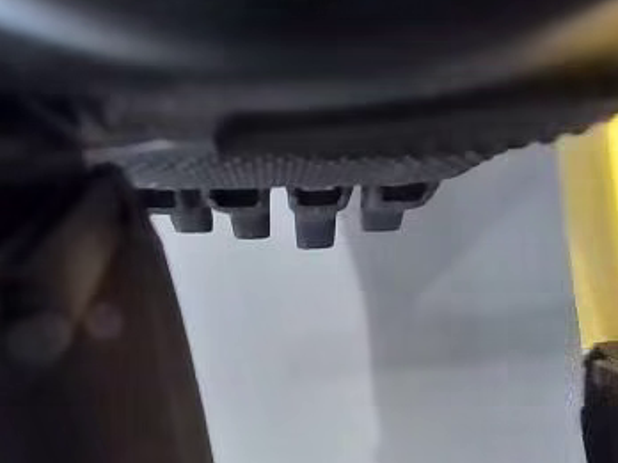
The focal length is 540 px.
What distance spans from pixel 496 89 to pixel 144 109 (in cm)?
3.0

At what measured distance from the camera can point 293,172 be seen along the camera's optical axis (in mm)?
65

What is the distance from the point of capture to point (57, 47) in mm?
44

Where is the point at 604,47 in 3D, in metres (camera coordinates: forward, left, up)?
(0.049, -0.024, 0.015)

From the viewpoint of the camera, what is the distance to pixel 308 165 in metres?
0.060

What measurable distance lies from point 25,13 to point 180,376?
0.128ft

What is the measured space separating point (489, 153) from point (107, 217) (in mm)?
38

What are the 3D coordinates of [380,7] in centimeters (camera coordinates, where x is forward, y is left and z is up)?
(4.5, -0.5, 1.8)

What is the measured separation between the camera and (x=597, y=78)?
0.166ft

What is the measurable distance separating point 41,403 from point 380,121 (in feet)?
0.131

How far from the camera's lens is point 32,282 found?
0.144 ft

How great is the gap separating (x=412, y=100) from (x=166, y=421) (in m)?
0.040

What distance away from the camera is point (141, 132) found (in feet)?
0.161

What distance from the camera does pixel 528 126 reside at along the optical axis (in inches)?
2.10

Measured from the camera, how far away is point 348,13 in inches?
1.76

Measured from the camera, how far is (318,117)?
0.161 ft

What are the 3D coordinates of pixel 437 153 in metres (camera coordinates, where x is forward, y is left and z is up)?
(0.056, -0.012, 0.008)
